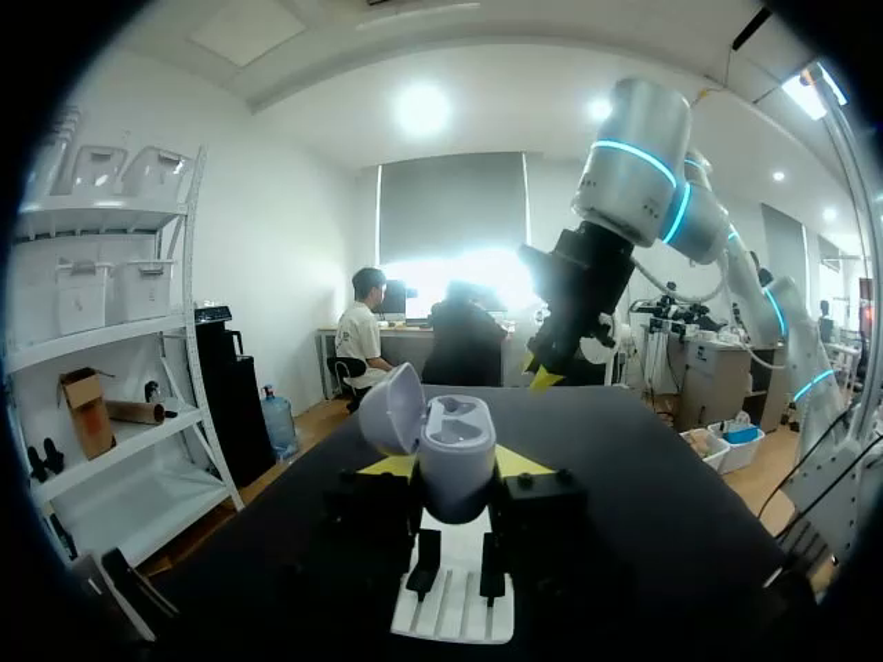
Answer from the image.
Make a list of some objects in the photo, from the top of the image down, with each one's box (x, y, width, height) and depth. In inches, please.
computer monitor: [379, 280, 28, 39], 107.2 in
computer monitor: [475, 285, 31, 28], 109.7 in
black water dispenser: [195, 306, 80, 181], 46.5 in
black office chair: [327, 356, 40, 56], 70.9 in
blue water jug: [261, 385, 36, 76], 59.7 in

